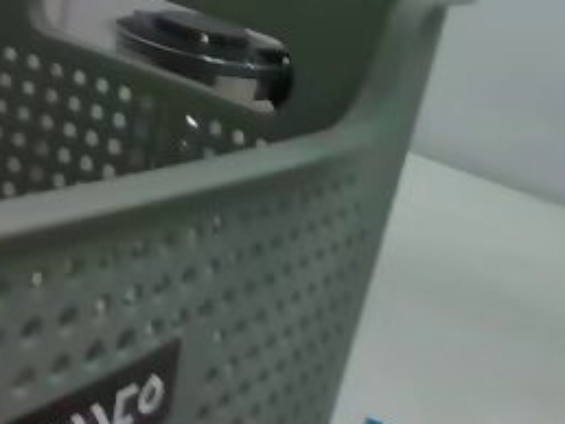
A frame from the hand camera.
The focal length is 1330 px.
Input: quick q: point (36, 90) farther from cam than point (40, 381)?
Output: Yes.
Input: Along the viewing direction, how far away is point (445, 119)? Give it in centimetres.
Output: 100.1 centimetres.
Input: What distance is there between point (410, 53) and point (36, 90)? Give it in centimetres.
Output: 19.8 centimetres.
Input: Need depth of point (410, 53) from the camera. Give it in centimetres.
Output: 35.5 centimetres.
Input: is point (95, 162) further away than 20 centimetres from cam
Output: Yes.
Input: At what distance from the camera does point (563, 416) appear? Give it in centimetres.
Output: 60.8 centimetres.
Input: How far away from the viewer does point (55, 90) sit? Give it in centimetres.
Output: 50.5 centimetres.
